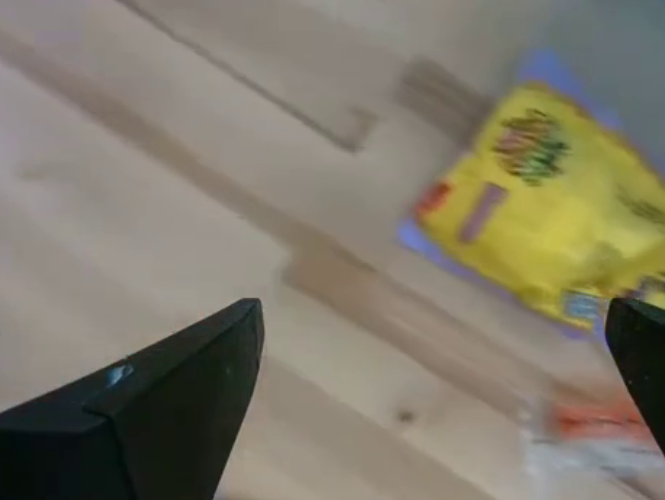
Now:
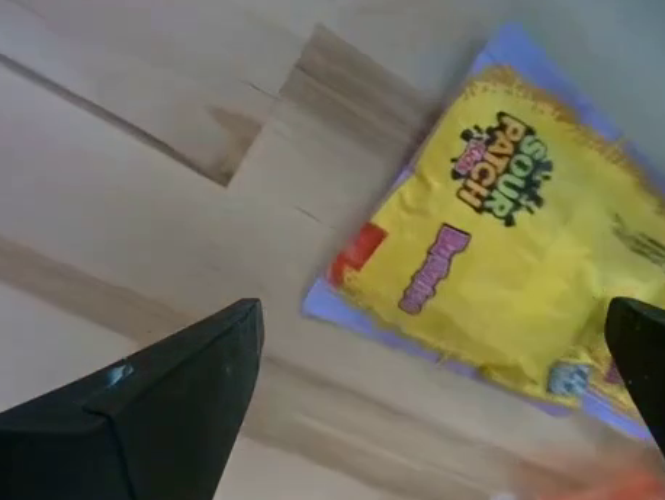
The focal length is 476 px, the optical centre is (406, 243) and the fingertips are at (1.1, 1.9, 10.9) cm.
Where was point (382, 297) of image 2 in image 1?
[446, 231]
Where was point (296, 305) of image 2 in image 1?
[392, 234]
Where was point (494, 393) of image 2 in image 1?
[525, 313]
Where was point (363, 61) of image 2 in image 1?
[444, 76]
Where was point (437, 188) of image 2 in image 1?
[485, 158]
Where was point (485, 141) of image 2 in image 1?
[520, 128]
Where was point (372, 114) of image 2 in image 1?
[449, 110]
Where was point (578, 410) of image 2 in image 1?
[590, 332]
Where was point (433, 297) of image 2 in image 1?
[481, 233]
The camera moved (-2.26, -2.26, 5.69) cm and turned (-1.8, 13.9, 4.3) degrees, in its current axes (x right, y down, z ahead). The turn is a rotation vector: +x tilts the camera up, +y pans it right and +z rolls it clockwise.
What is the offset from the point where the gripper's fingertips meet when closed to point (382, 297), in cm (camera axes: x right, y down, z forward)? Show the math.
Same point in image 1: (446, 231)
Lens distortion: small
With the camera's turn undone = (446, 231) rotated by (1.8, -13.9, -4.3) degrees = (328, 217)
Shift in y = 217 - 297 = -80 px
Pixels from centre = 217 - 243 = -26 px
Depth = (focal length · move down - pixels from centre · move ahead) / shift = (476 · (-2.26) - (-26) · 5.69) / (-80) = (-1075.76 - (-147.94)) / (-80) = -927.82 / (-80) = 11.6 cm
Right of the camera = (x - centre x) · depth / focal length = (382 - 406) · 11.6 / 476 = -0.6 cm
Down from the camera = (y - centre y) · depth / focal length = (297 - 243) · 11.6 / 476 = 1.3 cm
From the fingertips = (right, down, depth) - fingertips = (-0.6, 1.3, 11.6) - (1.1, 1.9, 10.9) = (-1.7, -0.6, 0.7) cm
Is that point where the fingertips would close? maybe
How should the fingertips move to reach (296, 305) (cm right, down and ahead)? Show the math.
Same point in image 1: (392, 234)
Lens distortion: small
With the camera's turn undone = (392, 234) rotated by (1.8, -13.9, -4.3) degrees = (272, 224)
Shift in y = 224 - 305 = -81 px
Pixels from centre = 224 - 243 = -19 px
Depth = (focal length · move down - pixels from centre · move ahead) / shift = (476 · (-2.26) - (-19) · 5.69) / (-81) = (-1075.76 - (-108.11)) / (-81) = -967.65 / (-81) = 11.9 cm
Right of the camera = (x - centre x) · depth / focal length = (296 - 406) · 11.9 / 476 = -2.8 cm
Down from the camera = (y - centre y) · depth / focal length = (305 - 243) · 11.9 / 476 = 1.6 cm
From the fingertips = (right, down, depth) - fingertips = (-2.8, 1.6, 11.9) - (1.1, 1.9, 10.9) = (-3.9, -0.3, 1.0) cm
Is that point where the fingertips would close? maybe
